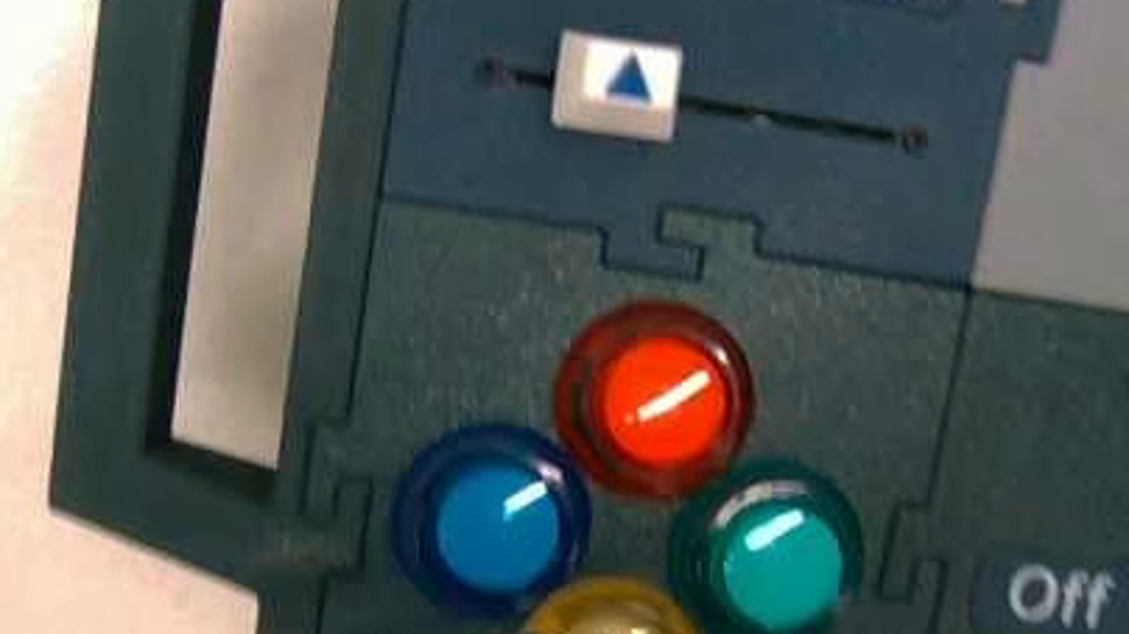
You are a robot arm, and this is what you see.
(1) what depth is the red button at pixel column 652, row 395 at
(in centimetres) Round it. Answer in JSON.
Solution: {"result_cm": 19}
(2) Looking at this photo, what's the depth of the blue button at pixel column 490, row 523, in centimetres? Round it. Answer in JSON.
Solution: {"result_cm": 20}
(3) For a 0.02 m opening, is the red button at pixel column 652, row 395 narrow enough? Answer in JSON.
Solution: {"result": false}
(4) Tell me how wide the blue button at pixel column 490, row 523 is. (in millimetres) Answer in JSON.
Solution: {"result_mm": 32}
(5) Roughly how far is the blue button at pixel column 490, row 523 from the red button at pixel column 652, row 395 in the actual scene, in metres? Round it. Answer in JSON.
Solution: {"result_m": 0.03}
